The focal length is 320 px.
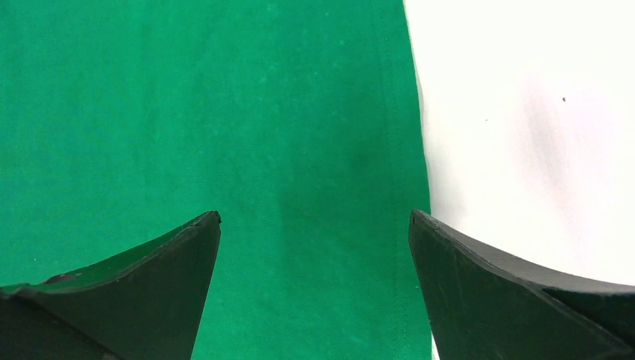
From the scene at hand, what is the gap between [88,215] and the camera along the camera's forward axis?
0.226 m

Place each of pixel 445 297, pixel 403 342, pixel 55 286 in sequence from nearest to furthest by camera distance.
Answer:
pixel 55 286, pixel 445 297, pixel 403 342

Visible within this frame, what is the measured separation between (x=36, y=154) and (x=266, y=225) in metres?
0.189

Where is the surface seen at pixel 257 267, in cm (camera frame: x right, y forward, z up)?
(-3.6, 19.9, -5.3)

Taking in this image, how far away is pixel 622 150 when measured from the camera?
16.6 cm

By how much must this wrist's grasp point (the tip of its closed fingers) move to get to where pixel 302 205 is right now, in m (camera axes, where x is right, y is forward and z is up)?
(-0.007, 0.047, 0.002)

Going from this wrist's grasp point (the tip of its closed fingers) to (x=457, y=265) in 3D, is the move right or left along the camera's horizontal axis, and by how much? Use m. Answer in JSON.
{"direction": "right", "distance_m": 0.044}

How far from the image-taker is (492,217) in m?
0.175

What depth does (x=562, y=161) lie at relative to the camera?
0.562 ft

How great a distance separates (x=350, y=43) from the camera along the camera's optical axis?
20.0cm

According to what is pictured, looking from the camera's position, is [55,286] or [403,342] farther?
[403,342]

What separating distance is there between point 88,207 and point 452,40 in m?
0.264

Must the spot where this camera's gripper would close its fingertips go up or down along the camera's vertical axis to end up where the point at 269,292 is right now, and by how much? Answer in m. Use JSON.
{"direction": "down", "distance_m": 0.050}

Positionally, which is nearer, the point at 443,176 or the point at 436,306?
the point at 436,306

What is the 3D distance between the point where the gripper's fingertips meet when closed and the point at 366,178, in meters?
0.055

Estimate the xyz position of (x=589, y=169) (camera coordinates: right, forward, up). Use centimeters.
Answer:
(14.4, 16.8, 0.6)

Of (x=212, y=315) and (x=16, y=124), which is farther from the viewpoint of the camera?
(x=16, y=124)

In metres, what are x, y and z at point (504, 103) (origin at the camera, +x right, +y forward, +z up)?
(0.105, 0.180, 0.044)

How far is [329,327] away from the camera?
187 mm

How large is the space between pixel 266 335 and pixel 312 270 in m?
0.049

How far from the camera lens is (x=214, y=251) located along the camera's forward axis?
14.2cm

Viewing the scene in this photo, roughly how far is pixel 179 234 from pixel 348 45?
15.2 centimetres

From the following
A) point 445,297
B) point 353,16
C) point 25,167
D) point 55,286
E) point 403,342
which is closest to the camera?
point 55,286

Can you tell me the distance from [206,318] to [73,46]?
224mm

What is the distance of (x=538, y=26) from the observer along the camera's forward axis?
0.180m

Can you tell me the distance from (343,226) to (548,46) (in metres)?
0.153

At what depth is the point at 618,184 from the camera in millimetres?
165
